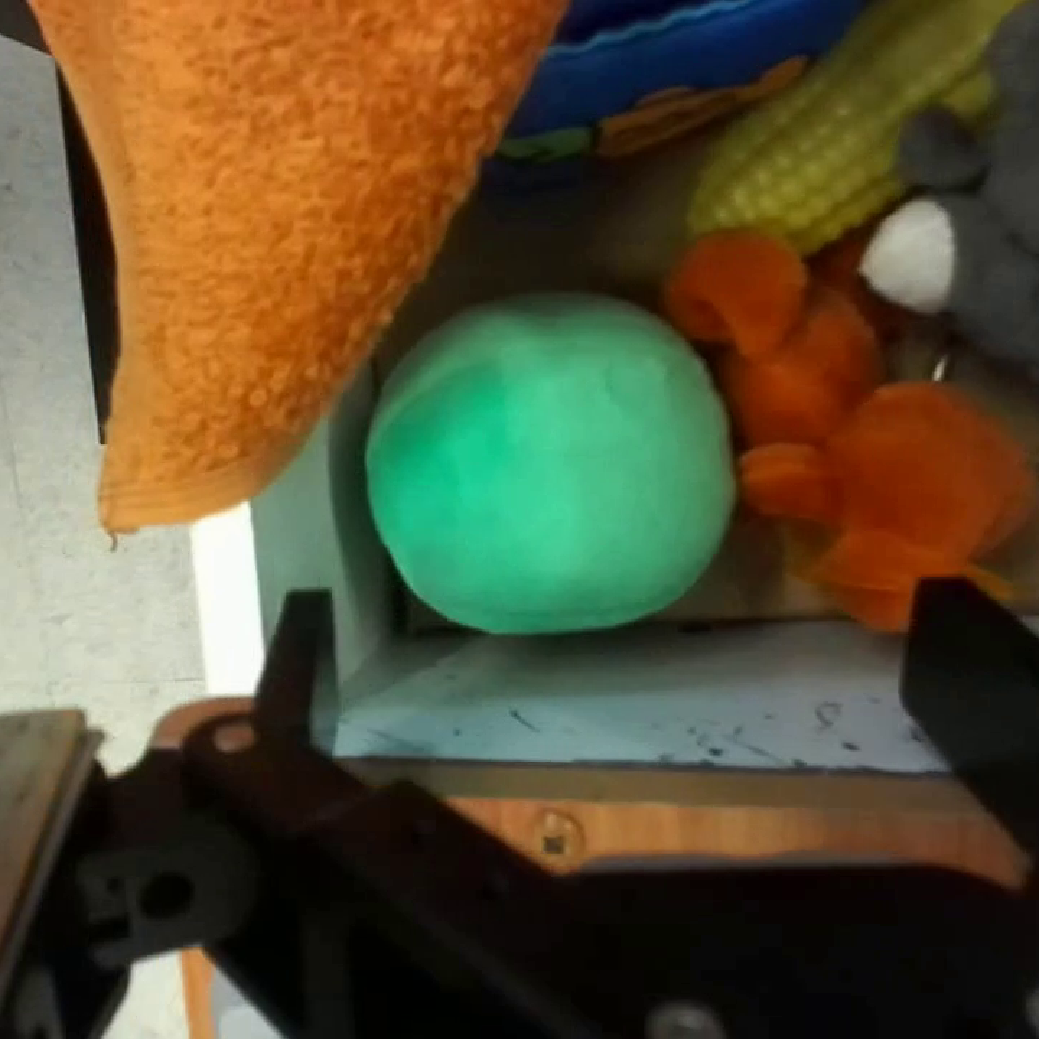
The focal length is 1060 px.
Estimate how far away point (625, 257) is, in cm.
22.6
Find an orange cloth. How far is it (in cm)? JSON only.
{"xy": [287, 244], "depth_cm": 13.2}
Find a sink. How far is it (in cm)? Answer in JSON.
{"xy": [602, 706], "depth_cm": 18.2}
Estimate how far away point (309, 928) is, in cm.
9.5
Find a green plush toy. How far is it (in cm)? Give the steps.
Pixel: (551, 462)
Opposite edges: (365, 484), (730, 444)
Span in the image = √((730 − 365)² + (484 − 444)²) = 367 px
Real span ≈ 6.7 cm
Depth = focal length × real span ÷ span in the image = 1060 × 6.7 ÷ 367 = 19.4 cm
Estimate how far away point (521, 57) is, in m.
0.126
